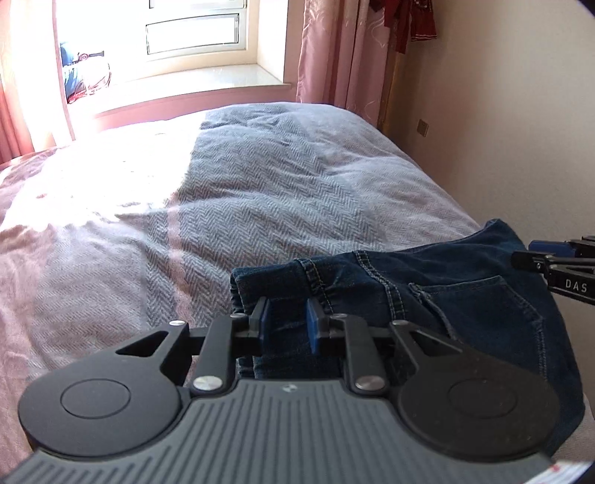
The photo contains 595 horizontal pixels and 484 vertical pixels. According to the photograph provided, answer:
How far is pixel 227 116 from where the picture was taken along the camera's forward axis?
733mm

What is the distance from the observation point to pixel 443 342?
0.075 m

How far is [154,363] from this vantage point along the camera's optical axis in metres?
0.064

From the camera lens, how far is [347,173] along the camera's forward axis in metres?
0.531

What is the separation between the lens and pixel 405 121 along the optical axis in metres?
1.612

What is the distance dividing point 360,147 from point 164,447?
2.098 ft

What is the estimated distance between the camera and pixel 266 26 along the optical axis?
1418mm

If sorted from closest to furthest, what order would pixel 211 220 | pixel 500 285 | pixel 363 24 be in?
pixel 500 285 < pixel 211 220 < pixel 363 24

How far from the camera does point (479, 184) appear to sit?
1.179 metres

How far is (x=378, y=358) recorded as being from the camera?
71 millimetres

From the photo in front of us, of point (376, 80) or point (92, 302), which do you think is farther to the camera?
point (376, 80)

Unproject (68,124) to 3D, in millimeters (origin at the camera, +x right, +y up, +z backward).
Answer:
(-1109, 558, -973)

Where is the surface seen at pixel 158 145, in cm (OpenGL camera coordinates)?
(-32.5, 22.4, -61.0)

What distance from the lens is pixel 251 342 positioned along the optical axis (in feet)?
0.320

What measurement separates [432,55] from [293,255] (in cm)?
154.7

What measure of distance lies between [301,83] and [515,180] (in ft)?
3.826

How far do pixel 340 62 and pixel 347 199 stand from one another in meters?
1.104

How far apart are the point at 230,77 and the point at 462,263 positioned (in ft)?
5.442

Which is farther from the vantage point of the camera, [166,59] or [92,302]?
[166,59]

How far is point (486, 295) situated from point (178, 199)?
0.487m

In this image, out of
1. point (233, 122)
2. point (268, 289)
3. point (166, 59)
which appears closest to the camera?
point (268, 289)

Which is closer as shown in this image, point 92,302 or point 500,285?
point 500,285

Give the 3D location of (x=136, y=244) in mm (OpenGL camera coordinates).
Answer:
(-247, -14, -397)
